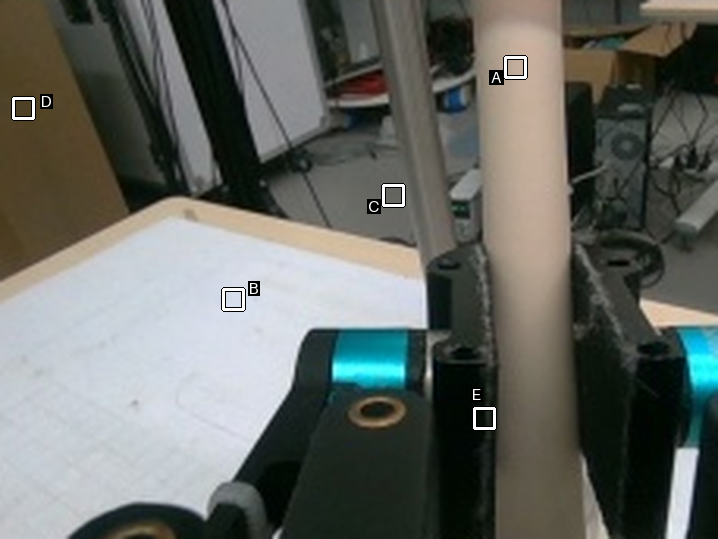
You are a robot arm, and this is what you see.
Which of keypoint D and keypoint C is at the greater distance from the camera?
Keypoint C

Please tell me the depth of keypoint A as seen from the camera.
10.0cm

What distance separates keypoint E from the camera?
7.6cm

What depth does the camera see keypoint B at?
69.6cm

